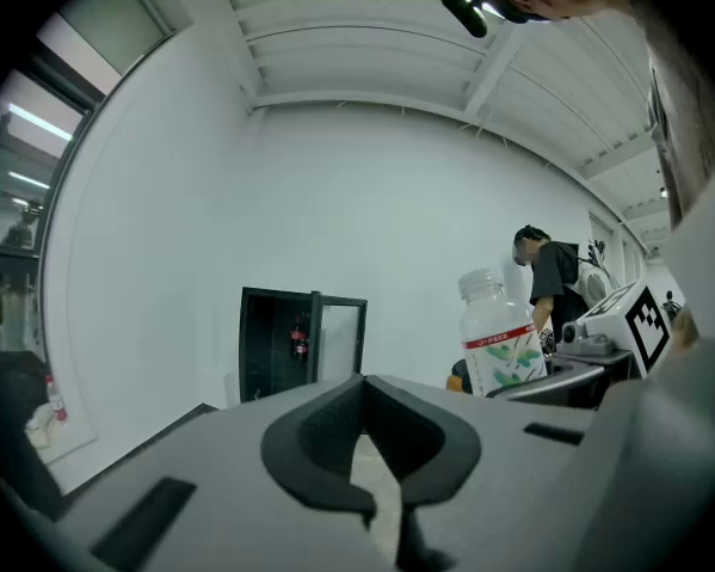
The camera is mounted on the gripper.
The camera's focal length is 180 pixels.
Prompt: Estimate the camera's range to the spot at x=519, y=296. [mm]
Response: Approximately 1209 millimeters.

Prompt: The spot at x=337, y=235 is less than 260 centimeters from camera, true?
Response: Yes.

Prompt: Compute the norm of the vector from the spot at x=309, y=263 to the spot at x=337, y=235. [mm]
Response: Roughly 253 millimeters.

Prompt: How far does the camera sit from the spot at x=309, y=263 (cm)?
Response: That's 114.4 centimeters.

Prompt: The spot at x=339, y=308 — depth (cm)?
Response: Close to 108.7 centimeters.

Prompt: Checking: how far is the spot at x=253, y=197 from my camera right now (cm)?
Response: That's 114.2 centimeters.

